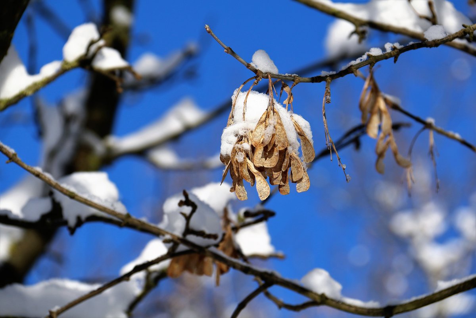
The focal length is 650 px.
Compare the depth of the thin twig at x=326, y=128 and point x=2, y=31. Which is farther?
Answer:
Point x=2, y=31.
Compare the depth of point x=5, y=17 and the hanging seed bunch at x=264, y=144. Which is farther?
Answer:
Point x=5, y=17.
Compare the depth of point x=83, y=216 and point x=274, y=126. Which is farther?
Answer:
Point x=83, y=216.
Could you tell me how far apart the thin twig at x=326, y=128 and the hanging seed bunch at x=264, y=144 really are, in centimetres?
Answer:
5.2 centimetres.
